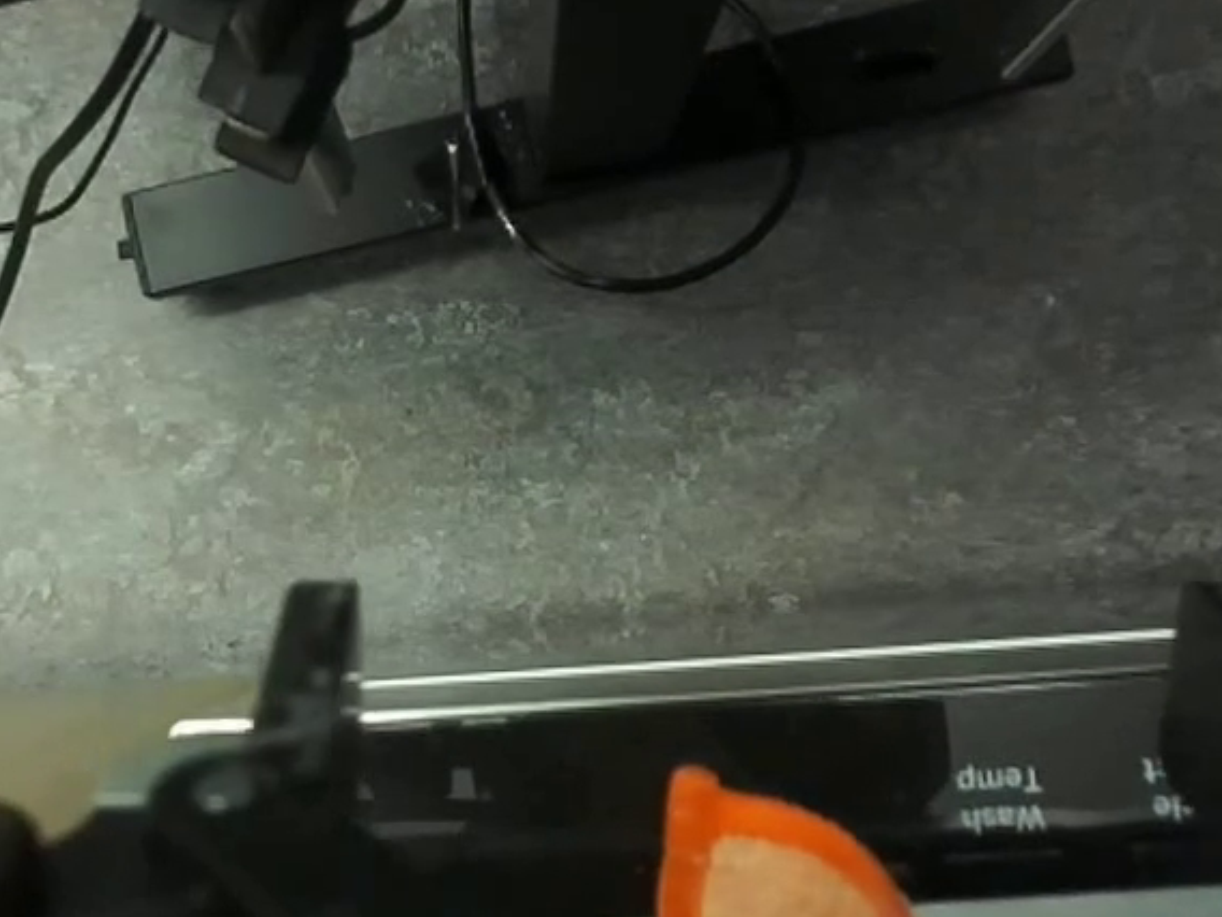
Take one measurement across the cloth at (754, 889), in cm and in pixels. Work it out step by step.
Real size ~ 2.8 cm
Opposite edges: (657, 889), (898, 889)
Size in pixels = 898 - 657 = 241 px
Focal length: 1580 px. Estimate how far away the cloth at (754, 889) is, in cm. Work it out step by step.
Distance from the camera = focal length * real size / size in pixels = 1580 * 2.8 / 241 = 18.4 cm
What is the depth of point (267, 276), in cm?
110.6
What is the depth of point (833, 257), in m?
1.083
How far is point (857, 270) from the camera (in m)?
1.081
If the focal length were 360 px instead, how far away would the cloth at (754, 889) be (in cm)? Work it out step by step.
Distance from the camera = focal length * real size / size in pixels = 360 * 2.8 / 241 = 4.2 cm
